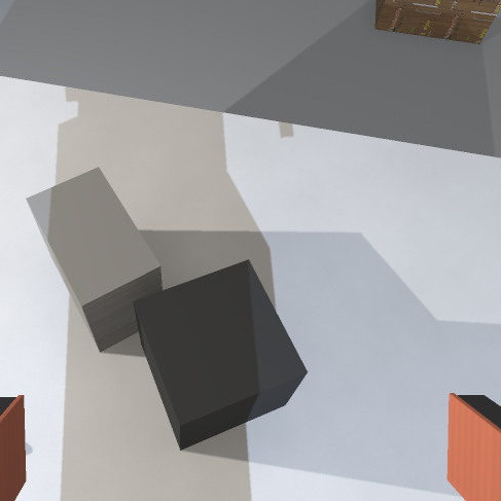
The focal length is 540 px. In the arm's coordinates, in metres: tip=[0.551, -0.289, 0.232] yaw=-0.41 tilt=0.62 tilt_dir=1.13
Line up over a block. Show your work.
Block: pixel (217, 352)
Going straight down, the gripper lands at: (210, 494)
Error right in the picture: about 0.001 m
Error up in the picture: about 0.047 m
Picture right, in the arm's axes = (cos(yaw), sin(yaw)) = (cos(-0.41), sin(-0.41)) = (0.917, -0.399)
Picture up, in the arm's axes = (-sin(yaw), cos(yaw)) = (0.399, 0.917)
Move = error right * picture right + error up * picture up = 0.001 * (0.917, -0.399) + 0.047 * (0.399, 0.917) = (0.020, 0.043) m
New position = tip + move = (0.551, -0.289) + (0.020, 0.043) = (0.571, -0.246) m
Distance to move = sqrt(0.020^2 + 0.043^2) = 0.047 m
Lined up already (within 0.02 m)? 0.047 >= 0.02, so no
